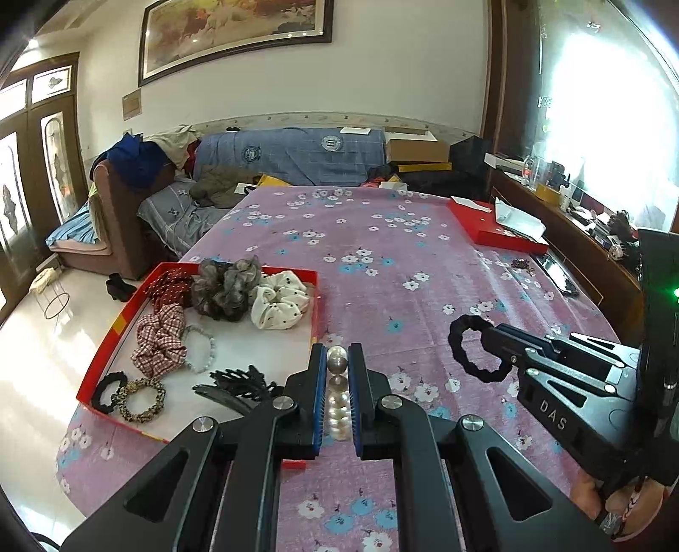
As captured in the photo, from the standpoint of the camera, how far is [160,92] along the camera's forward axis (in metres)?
1.485

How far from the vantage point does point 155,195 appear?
137.7 cm

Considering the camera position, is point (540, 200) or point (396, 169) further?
point (396, 169)

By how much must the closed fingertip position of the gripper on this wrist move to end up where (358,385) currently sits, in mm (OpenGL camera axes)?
(8, -2, 42)

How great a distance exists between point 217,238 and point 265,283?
236mm

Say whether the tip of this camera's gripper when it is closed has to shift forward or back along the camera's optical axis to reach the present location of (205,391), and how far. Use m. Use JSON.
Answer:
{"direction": "forward", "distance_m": 0.073}

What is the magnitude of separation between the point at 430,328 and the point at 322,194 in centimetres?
50.7

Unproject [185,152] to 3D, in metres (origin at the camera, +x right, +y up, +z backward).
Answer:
(-1.184, 1.025, -1.592)

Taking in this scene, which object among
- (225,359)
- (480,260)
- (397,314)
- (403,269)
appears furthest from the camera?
(480,260)

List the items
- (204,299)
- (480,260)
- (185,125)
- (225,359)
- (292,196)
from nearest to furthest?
1. (225,359)
2. (204,299)
3. (480,260)
4. (292,196)
5. (185,125)

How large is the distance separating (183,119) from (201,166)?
2.197 ft

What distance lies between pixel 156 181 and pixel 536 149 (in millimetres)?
2380

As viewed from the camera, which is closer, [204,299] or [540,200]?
[204,299]

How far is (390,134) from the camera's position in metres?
1.473

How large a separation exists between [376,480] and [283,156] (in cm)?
178.3

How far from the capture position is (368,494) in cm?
16.7

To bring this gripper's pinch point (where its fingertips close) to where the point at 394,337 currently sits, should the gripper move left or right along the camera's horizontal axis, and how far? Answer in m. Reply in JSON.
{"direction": "right", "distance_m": 0.071}

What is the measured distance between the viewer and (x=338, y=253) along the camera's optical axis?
1.529 ft

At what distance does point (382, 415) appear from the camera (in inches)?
2.88

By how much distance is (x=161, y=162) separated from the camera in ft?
4.562

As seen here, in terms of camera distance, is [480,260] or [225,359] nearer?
[225,359]

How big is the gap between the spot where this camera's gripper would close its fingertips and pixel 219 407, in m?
0.167

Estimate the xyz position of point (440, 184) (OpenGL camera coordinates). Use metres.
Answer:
(0.554, 0.533, -1.259)

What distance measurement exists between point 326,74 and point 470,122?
1119 mm

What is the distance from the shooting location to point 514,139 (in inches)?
41.55

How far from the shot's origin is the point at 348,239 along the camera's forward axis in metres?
0.510

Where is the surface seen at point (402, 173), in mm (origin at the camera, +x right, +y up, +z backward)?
(359, 615, -1327)
